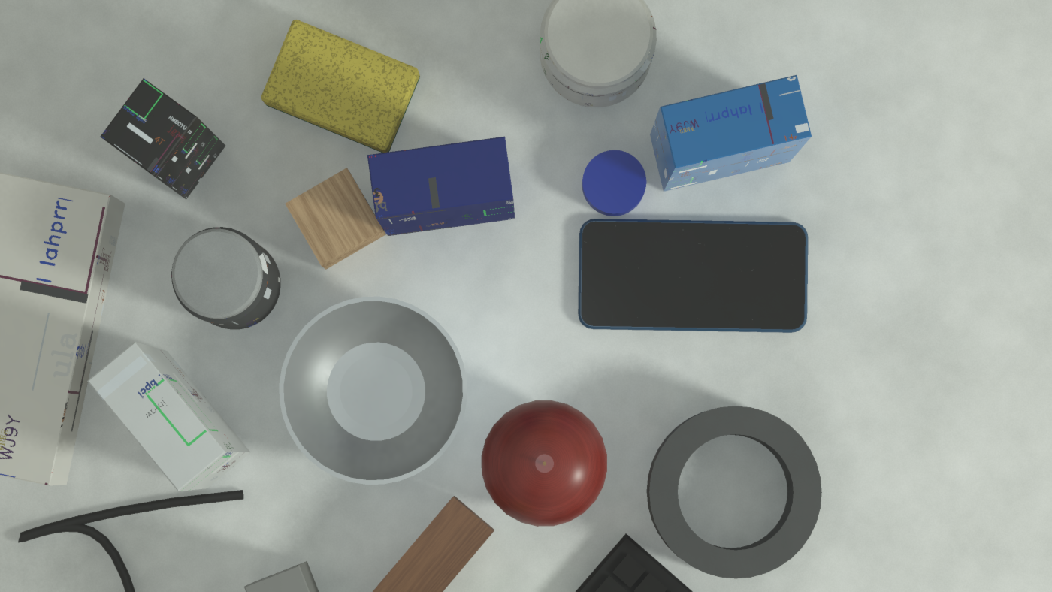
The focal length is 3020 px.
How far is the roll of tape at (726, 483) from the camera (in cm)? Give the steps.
Real size ≈ 11.4 cm
Endpoints: (673, 430), (796, 553)
Size in the image = √((796 - 673)² + (553 - 430)²) = 174 px
Distance from the camera = focal length · real size / size in the image = 3020 · 11.4 / 174 = 197.9 cm
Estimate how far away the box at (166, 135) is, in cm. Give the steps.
Real size ≈ 4.5 cm
Endpoints: (143, 167), (186, 109)
Size in the image = √((186 - 143)² + (167 - 109)²) = 72 px
Distance from the camera = focal length · real size / size in the image = 3020 · 4.5 / 72 = 188.8 cm
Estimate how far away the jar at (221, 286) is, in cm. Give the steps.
Real size ≈ 5.9 cm
Endpoints: (205, 320), (247, 236)
Size in the image = √((247 - 205)² + (320 - 236)²) = 94 px
Distance from the camera = focal length · real size / size in the image = 3020 · 5.9 / 94 = 189.6 cm
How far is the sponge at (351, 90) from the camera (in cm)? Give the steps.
Real size ≈ 9.3 cm
Endpoints: (275, 60), (404, 112)
Size in the image = √((404 - 275)² + (112 - 60)²) = 139 px
Distance from the camera = focal length · real size / size in the image = 3020 · 9.3 / 139 = 202.1 cm
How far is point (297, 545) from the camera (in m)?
2.028
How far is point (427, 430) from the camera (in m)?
2.019
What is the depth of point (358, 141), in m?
2.027
